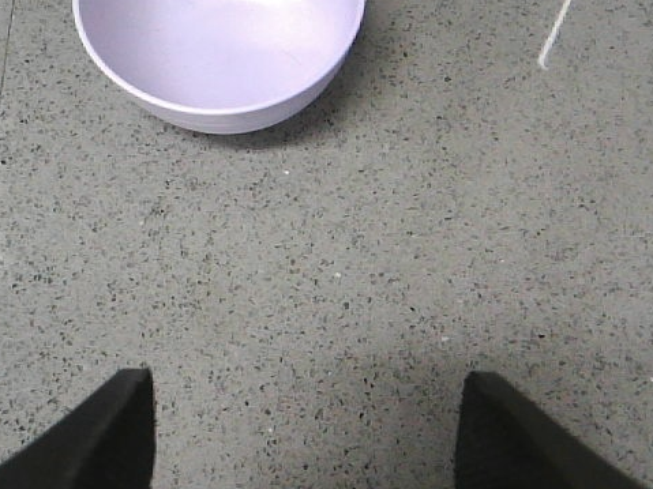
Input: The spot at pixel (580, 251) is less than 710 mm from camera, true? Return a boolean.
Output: True
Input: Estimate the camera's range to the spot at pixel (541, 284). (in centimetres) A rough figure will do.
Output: 32 cm
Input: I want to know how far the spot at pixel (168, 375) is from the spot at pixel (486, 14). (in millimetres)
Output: 259 mm
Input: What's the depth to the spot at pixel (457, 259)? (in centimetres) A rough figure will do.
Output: 33 cm
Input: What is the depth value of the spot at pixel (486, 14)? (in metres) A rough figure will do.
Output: 0.38 m
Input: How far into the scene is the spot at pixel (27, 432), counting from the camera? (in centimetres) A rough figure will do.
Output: 29 cm
